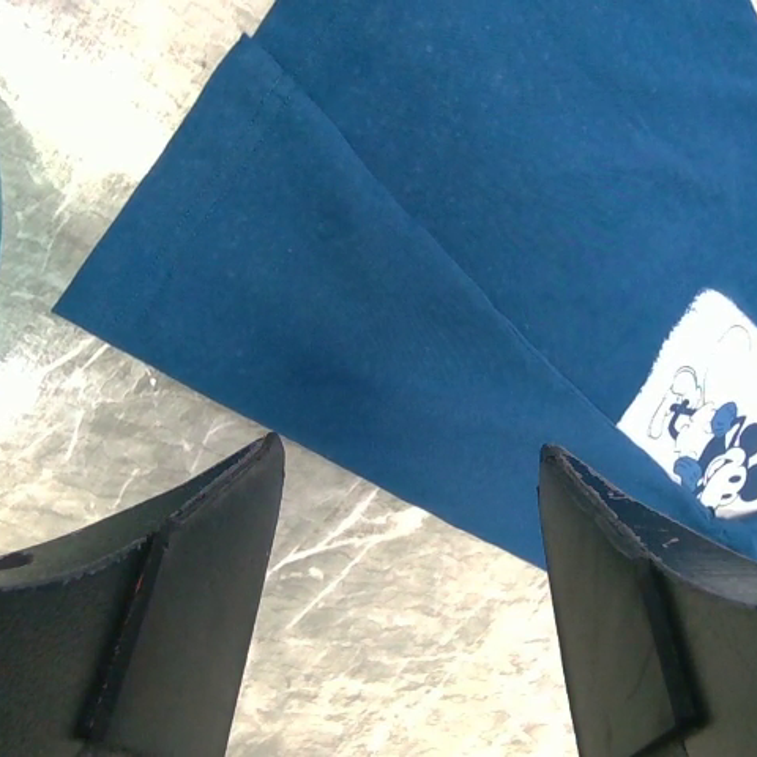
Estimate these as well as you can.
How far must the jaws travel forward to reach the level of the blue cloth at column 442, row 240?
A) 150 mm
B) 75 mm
A)
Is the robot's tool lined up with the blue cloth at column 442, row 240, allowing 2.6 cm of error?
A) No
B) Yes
A)
